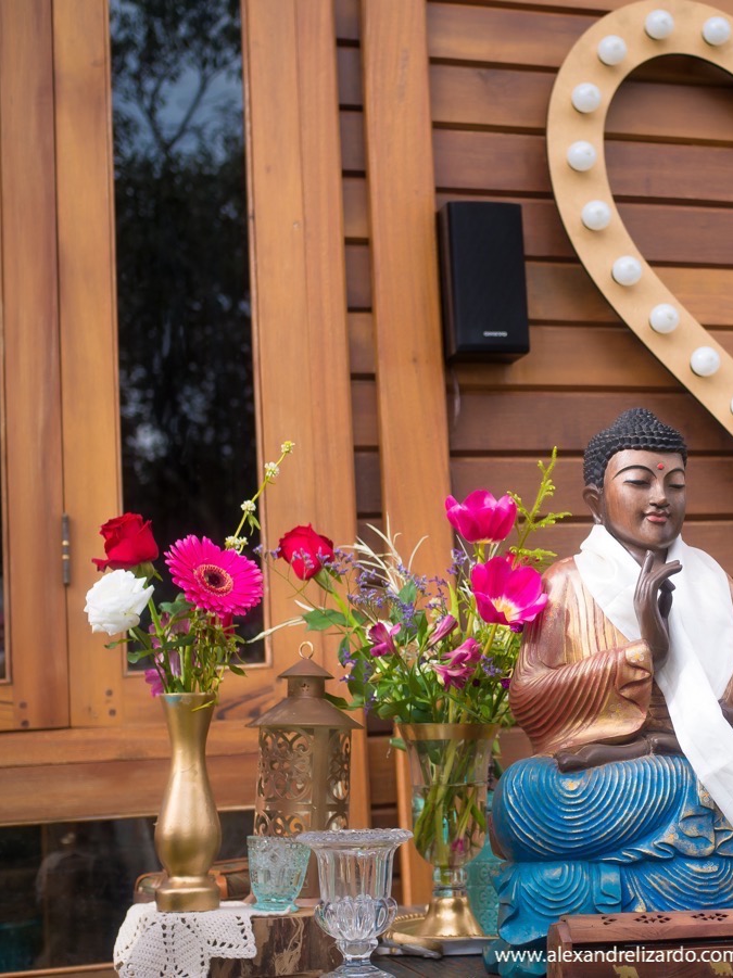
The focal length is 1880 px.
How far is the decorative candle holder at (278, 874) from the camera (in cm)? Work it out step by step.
Opposite edges: (278, 836), (278, 914)
Actual span ≈ 8.5 cm
Span in the image = 914 − 836 = 78 px
Depth = focal length × actual span / span in the image = 1880 × 8.5 / 78 = 204.9 cm
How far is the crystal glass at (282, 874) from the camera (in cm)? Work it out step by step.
Opposite edges: (278, 836), (278, 913)
Actual span ≈ 8.4 cm
Span in the image = 913 − 836 = 77 px
Depth = focal length × actual span / span in the image = 1880 × 8.4 / 77 = 205.1 cm
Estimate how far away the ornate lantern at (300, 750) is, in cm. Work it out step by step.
Opposite edges: (303, 642), (308, 829)
Actual span ≈ 21.8 cm
Span in the image = √((308 − 303)² + (829 − 642)²) = 187 px
Depth = focal length × actual span / span in the image = 1880 × 21.8 / 187 = 219.2 cm
